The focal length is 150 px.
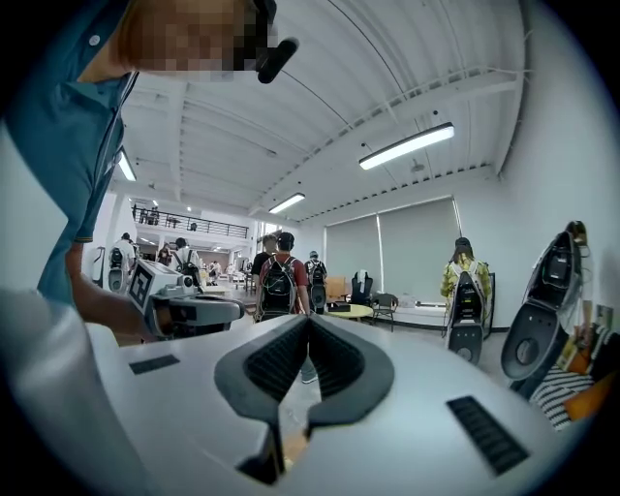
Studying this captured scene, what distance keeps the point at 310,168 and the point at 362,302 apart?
2.798m

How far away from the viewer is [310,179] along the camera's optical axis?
2601 millimetres

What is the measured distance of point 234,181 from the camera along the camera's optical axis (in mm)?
2548

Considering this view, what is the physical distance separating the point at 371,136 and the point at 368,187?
1497 mm

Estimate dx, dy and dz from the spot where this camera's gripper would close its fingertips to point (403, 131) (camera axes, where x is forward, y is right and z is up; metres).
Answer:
(1.203, 1.109, 1.433)

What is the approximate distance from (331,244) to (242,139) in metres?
3.413

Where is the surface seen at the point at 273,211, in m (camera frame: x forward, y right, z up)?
(3.294, -0.882, 0.804)

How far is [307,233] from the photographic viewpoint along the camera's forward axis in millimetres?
4918

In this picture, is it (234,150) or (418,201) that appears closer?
(234,150)

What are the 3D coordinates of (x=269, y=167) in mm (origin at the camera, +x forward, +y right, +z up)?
(2220, -697, 1322)

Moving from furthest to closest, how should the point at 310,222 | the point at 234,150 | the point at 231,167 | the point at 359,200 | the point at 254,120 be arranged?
the point at 310,222 → the point at 359,200 → the point at 231,167 → the point at 234,150 → the point at 254,120

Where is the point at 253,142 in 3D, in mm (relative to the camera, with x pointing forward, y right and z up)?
(1666, -791, 1404)

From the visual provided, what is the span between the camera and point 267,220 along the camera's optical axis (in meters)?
4.288

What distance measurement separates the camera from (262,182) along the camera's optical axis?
2667 millimetres

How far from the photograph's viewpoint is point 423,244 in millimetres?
2528

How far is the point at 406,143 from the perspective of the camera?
47.00 inches

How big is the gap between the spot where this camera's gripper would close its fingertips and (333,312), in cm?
160.5

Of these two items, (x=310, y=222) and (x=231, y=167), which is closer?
(x=231, y=167)

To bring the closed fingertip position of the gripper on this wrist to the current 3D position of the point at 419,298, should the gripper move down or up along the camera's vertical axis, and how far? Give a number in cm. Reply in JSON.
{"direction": "down", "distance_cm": 101.5}

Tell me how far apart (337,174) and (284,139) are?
3.782 feet

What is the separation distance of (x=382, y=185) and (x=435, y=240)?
153.6 centimetres

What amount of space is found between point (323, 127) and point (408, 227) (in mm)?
2552

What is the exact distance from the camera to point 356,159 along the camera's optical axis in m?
2.008

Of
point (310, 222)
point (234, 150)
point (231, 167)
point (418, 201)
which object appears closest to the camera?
point (234, 150)

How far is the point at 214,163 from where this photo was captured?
1.949 m

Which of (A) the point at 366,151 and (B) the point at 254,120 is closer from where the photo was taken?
(B) the point at 254,120

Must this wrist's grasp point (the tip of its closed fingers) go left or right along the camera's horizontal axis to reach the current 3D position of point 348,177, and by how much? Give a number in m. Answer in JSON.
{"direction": "right", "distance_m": 0.684}
